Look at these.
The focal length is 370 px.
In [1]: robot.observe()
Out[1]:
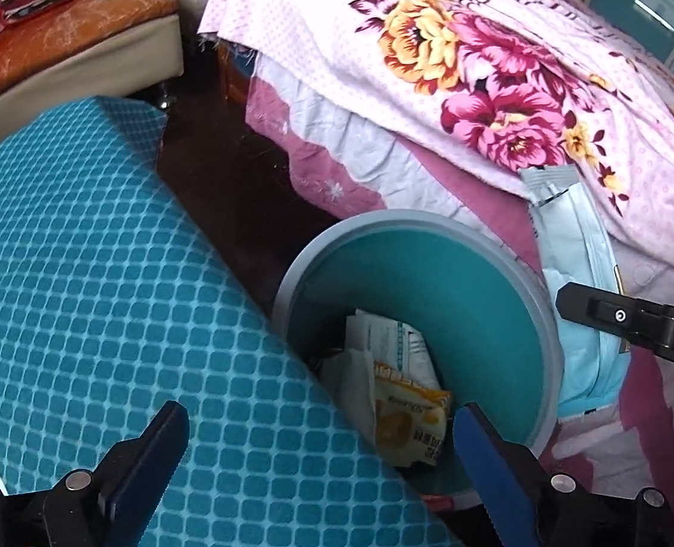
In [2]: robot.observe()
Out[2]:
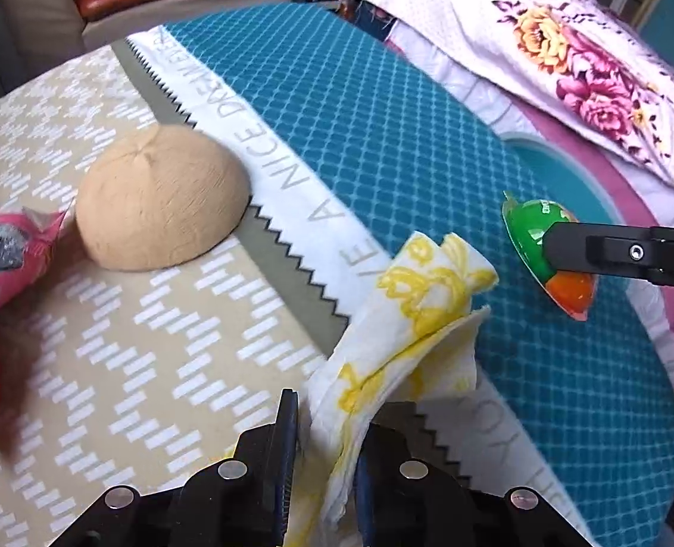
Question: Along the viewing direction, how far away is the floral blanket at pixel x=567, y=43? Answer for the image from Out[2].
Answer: 15.0 inches or so.

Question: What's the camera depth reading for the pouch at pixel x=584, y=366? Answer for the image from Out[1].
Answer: It's about 5.8 inches away.

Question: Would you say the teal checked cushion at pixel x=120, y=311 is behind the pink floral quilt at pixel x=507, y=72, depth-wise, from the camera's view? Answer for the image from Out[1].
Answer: No

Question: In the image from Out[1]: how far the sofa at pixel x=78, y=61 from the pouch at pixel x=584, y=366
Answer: 43.0 inches

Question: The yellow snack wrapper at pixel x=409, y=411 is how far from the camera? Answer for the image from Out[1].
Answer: I'd estimate 13.1 inches.

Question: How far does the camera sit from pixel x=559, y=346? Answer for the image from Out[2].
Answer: I'd estimate 7.5 inches.

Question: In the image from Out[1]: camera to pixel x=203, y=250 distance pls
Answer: The depth is 7.8 inches.

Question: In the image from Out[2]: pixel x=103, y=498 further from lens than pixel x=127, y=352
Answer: No

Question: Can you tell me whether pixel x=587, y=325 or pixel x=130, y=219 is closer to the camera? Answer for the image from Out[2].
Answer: Pixel x=130, y=219, it seems.

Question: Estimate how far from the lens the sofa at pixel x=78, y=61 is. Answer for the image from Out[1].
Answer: The depth is 25.2 inches.

